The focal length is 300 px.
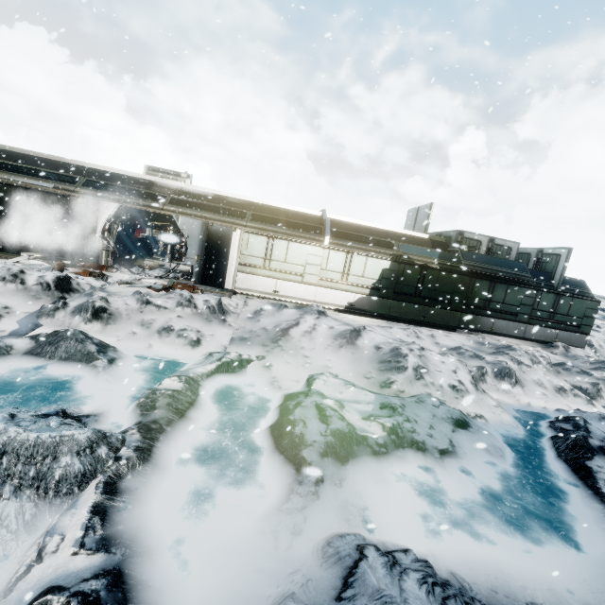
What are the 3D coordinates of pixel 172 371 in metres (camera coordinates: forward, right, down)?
(7.75, -3.33, 1.78)

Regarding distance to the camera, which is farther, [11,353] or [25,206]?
[25,206]

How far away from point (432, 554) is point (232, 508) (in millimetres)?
2664

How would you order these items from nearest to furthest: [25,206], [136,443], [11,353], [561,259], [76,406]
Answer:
[136,443], [76,406], [11,353], [25,206], [561,259]

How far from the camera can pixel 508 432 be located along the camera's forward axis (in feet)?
25.2

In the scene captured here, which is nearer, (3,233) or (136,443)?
(136,443)

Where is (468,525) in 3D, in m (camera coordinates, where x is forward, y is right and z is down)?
(4.68, 2.57, 3.44)

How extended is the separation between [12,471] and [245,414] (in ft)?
12.0

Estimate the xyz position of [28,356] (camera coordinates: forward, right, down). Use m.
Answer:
(6.61, -5.98, 1.19)

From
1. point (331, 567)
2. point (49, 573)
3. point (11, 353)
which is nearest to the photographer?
point (49, 573)

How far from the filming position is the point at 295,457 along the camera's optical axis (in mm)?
4902

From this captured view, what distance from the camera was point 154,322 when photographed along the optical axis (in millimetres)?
9031

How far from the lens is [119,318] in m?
8.84

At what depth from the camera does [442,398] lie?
27.2 ft

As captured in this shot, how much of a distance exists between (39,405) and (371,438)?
620 cm

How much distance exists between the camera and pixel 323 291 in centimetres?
1388

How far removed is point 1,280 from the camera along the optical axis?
8.75 m

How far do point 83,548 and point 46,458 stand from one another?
52.0 inches

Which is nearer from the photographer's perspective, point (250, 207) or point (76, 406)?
point (76, 406)

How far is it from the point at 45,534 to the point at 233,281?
11.0 meters

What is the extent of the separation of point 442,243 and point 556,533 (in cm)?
1438

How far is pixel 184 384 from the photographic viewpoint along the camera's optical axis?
6215mm

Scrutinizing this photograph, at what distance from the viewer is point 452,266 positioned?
1474 centimetres
